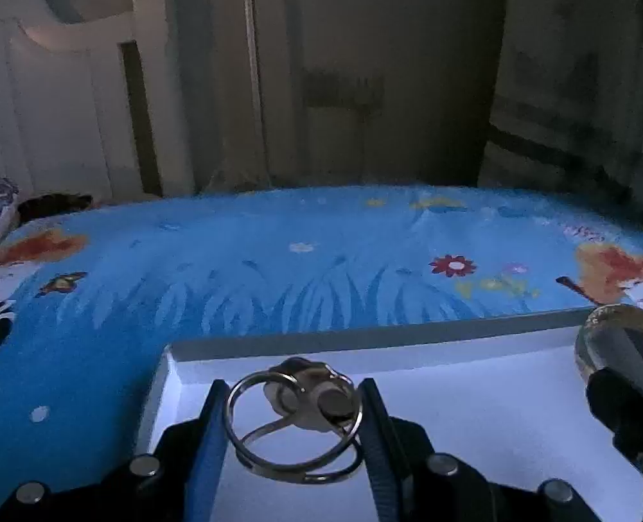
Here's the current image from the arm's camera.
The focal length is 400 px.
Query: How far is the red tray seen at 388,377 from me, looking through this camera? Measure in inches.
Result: red tray not visible
Query: Check whether the camera can see a bed.
Result: yes
Query: Give a pixel on the white tray, and its distance along the optical axis in inches.
Result: 361,344, 8.0 inches
Query: Estimate the distance that separates the spot at 99,359 and the spot at 158,171. Measure in inches.
Result: 27.7 inches
